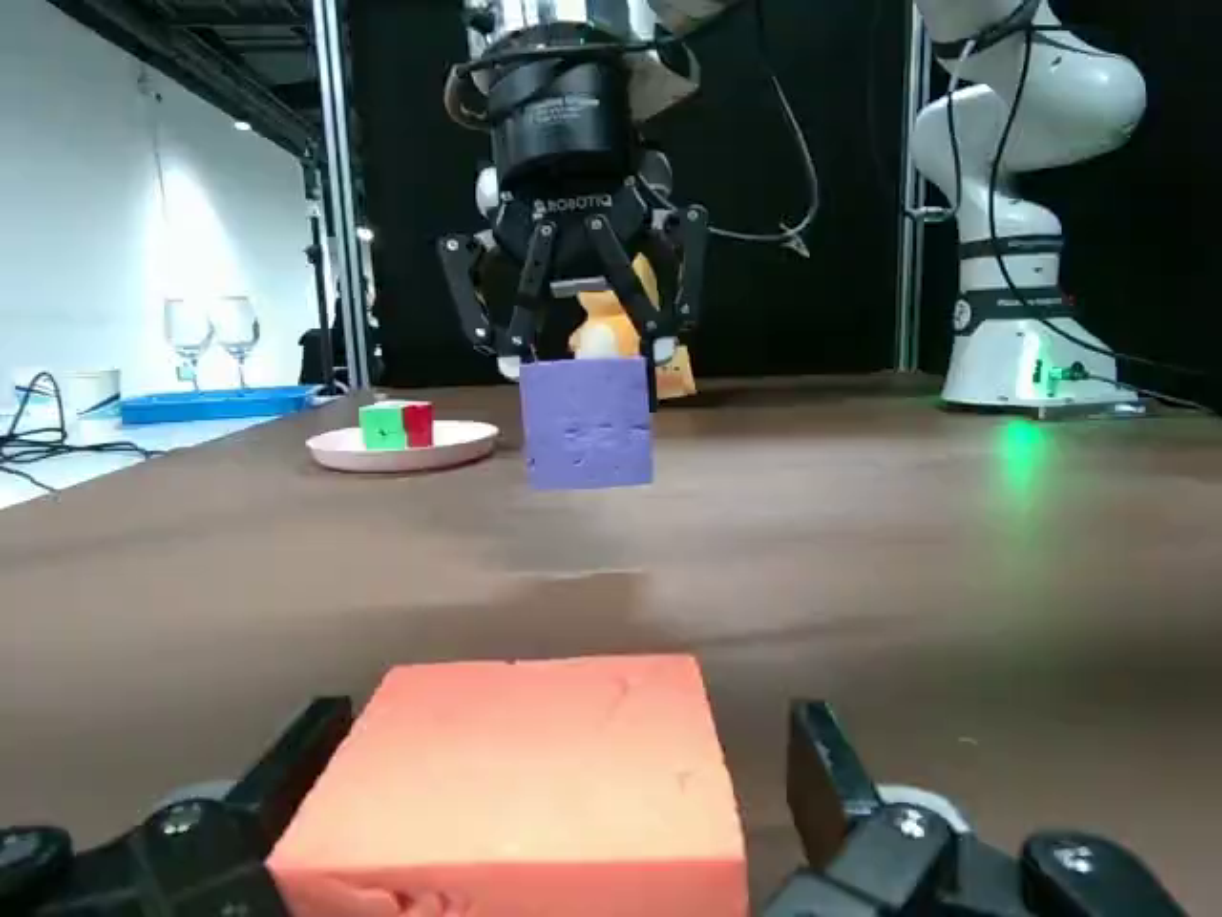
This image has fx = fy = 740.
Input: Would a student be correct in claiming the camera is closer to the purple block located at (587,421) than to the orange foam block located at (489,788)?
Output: no
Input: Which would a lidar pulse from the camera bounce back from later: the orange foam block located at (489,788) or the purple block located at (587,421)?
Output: the purple block
